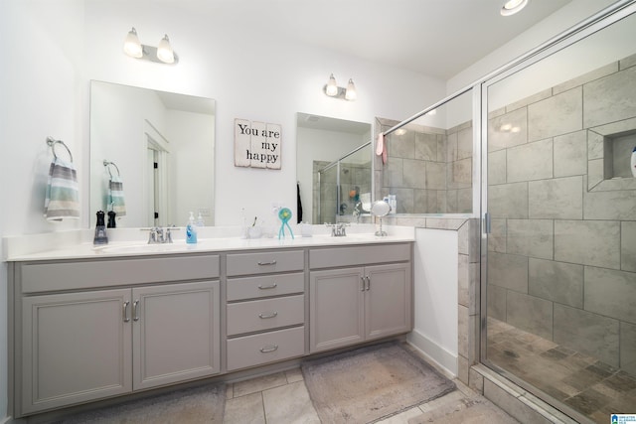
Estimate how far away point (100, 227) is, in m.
1.567
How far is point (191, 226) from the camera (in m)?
1.674
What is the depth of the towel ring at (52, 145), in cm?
134.4
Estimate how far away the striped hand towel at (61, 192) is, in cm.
127.3
